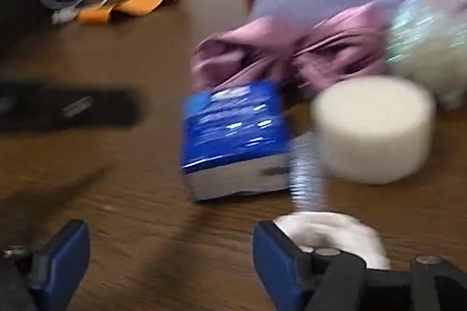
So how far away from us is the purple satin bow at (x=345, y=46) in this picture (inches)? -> 10.4 in
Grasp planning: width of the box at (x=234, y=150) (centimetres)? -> 5.5 cm
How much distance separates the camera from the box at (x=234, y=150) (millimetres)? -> 226 mm
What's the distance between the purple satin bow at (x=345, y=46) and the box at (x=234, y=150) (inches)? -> 4.0 in
